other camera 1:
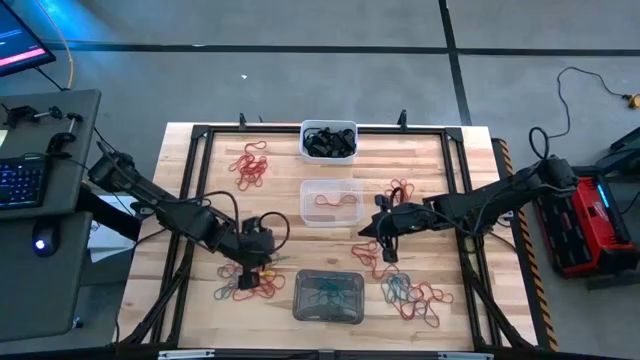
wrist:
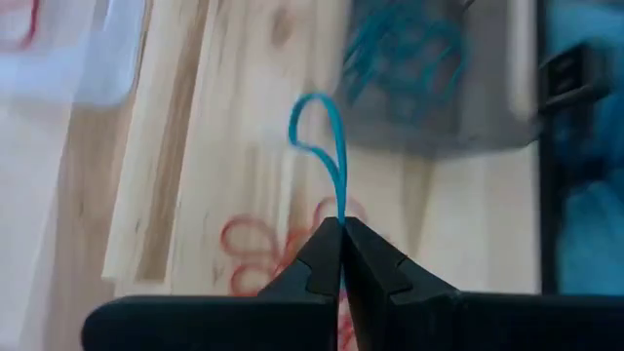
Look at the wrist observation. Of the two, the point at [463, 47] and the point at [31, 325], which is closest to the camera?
the point at [31, 325]
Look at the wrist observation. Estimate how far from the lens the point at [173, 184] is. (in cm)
roughly 24.3 centimetres
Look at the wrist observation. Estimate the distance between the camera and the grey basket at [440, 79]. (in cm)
roughly 28.8 centimetres
